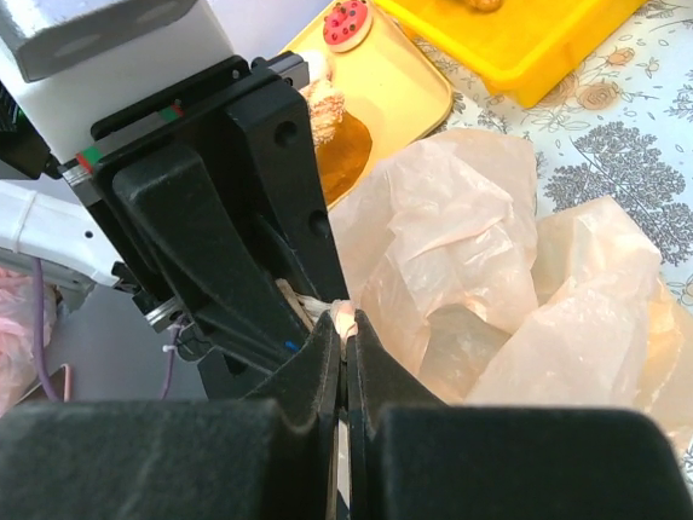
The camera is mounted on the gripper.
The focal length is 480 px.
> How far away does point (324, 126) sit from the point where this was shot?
Roughly 46.2 cm.
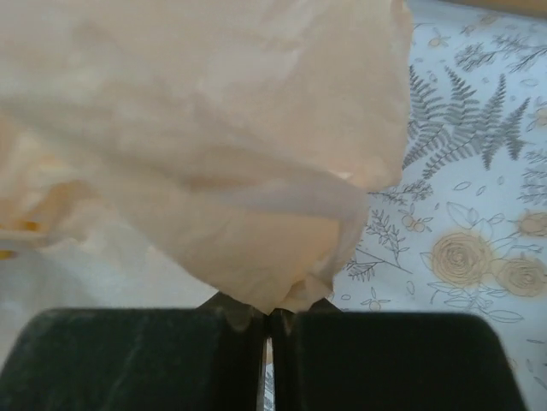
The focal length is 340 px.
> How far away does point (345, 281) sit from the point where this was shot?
Roughly 29.7 cm.
